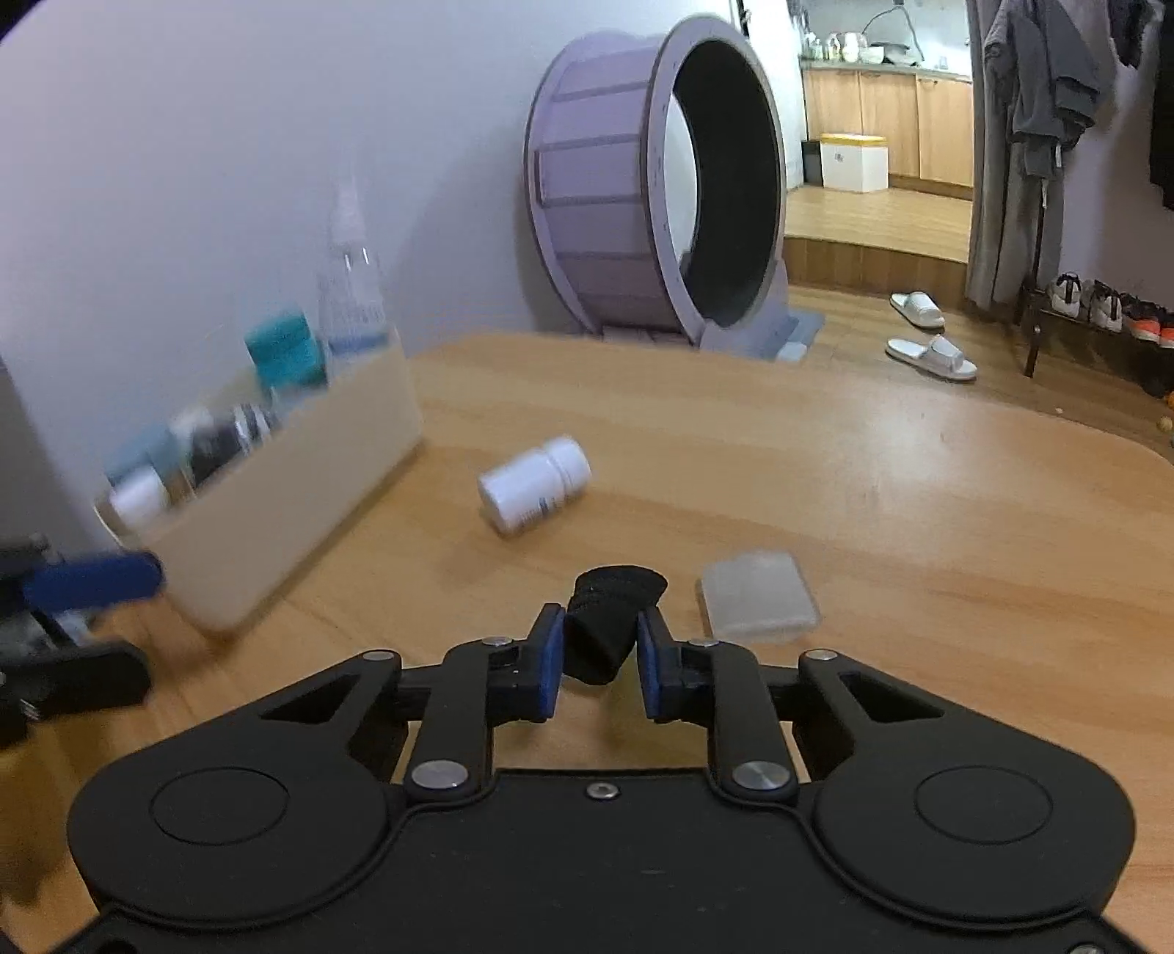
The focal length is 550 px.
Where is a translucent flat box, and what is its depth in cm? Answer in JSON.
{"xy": [760, 599], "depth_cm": 18.6}
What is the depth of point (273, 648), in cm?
21.0
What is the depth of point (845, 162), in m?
2.318
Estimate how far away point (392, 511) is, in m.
0.273
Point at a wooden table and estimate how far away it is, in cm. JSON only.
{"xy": [918, 513], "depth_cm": 21.0}
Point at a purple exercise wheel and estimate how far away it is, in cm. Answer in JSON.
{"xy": [654, 183], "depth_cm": 82.8}
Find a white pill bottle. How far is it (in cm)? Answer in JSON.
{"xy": [536, 483], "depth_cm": 23.8}
